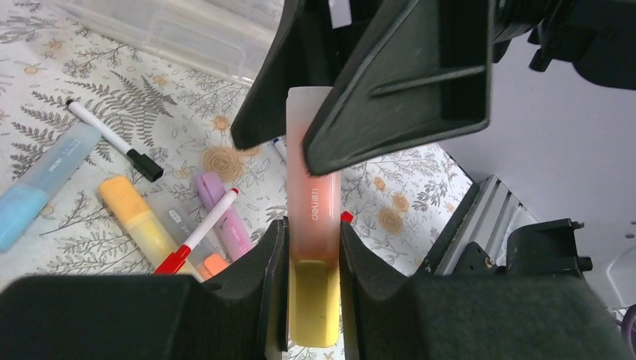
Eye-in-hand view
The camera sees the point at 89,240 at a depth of 247 mm.
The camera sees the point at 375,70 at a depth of 115 mm.
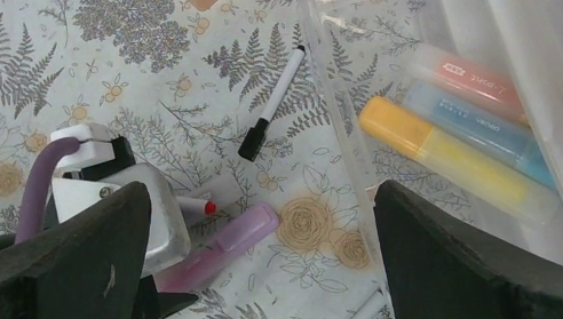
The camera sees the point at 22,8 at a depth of 454 mm.
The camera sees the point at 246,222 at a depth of 361 mm.
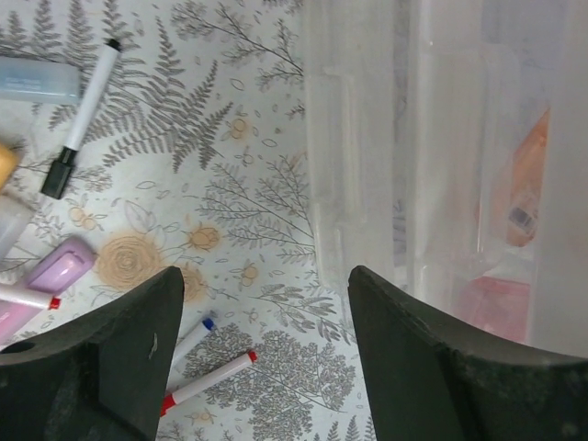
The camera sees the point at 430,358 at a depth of 75 mm.
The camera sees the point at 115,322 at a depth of 86 mm.
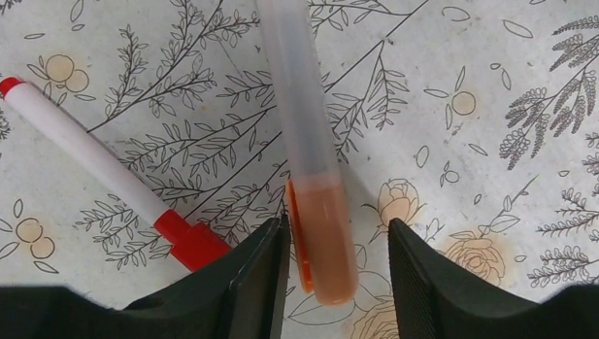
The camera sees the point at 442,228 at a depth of 157 mm.
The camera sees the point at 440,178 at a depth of 156 mm.
